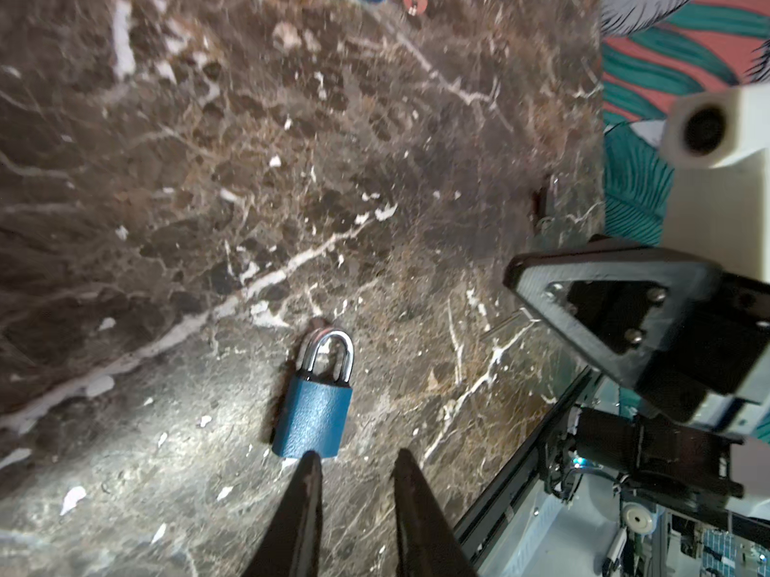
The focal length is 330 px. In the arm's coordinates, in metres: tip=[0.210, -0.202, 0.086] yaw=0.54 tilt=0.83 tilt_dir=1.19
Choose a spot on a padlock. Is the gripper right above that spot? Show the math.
Padlock: pixel (313, 408)
Going straight down, the gripper lands at: (244, 397)
Offset right in the image ~ 0.029 m
Offset up in the image ~ -0.008 m
Image right, in the arm's axes = (cos(yaw), sin(yaw)) = (cos(0.54), sin(0.54)) = (0.858, 0.514)
Image up, in the arm's axes = (-sin(yaw), cos(yaw)) = (-0.514, 0.858)
Move = offset right * image right + offset up * image up = 0.029 * (0.858, 0.514) + (-0.008) * (-0.514, 0.858) = (0.029, 0.008) m
New position = tip + move = (0.210, -0.202) + (0.029, 0.008) = (0.239, -0.194) m
Length of the move = sqrt(0.029**2 + 0.008**2) = 0.030 m
Lined up (within 0.02 m)? 0.030 >= 0.02, so no
